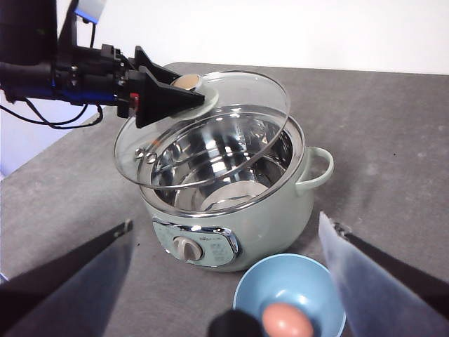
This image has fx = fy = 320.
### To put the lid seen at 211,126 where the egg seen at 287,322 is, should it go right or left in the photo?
right

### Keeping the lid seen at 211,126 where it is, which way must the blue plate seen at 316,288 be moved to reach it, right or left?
left

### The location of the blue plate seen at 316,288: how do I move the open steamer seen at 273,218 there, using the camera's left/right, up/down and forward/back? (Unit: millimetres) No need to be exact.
right: 50 mm / down: 83 mm / forward: 2 mm

